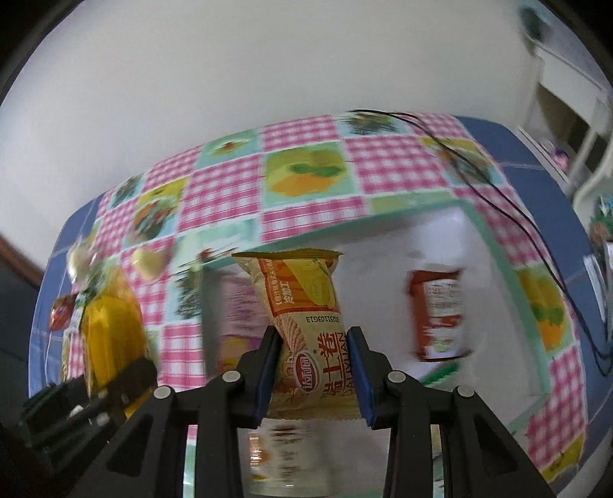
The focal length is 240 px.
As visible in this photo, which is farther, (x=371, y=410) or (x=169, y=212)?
(x=169, y=212)

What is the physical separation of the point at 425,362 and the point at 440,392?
0.346 ft

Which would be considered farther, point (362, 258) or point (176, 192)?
point (176, 192)

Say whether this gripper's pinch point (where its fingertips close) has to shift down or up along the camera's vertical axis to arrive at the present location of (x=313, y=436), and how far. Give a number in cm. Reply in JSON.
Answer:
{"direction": "down", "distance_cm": 8.9}

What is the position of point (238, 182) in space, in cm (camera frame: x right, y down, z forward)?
(-9.9, -12.1, 30.0)

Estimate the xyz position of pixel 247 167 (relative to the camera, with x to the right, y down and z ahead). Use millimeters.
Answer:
(-92, -148, 312)

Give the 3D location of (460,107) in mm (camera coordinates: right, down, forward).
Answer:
(317, -344, 332)

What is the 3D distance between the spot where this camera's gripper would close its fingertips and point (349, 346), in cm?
3.1

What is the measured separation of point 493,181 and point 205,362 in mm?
423

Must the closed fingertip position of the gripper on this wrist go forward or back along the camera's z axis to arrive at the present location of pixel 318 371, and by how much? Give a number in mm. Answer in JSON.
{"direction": "back", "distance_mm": 37}

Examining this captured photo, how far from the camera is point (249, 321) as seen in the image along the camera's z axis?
171 millimetres

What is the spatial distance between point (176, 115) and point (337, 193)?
339 mm

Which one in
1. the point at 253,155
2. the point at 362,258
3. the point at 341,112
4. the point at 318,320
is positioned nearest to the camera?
the point at 318,320

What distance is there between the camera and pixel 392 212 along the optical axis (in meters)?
0.216

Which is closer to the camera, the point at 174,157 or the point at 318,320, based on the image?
the point at 318,320

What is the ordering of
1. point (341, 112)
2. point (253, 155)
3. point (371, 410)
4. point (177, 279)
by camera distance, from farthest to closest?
point (341, 112) > point (253, 155) > point (177, 279) > point (371, 410)

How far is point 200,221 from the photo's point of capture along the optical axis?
280 mm

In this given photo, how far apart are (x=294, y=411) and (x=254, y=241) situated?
0.198 metres

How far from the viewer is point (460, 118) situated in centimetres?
33.8

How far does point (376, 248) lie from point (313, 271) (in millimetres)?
125

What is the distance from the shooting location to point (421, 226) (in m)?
0.233

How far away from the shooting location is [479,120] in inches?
13.53

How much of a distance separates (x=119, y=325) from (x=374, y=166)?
1.040 feet

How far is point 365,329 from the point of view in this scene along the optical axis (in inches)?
7.67

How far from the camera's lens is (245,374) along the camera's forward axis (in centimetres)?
8.2

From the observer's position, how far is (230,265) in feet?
0.728

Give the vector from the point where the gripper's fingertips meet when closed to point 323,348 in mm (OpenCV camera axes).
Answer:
(5, -2, -31)
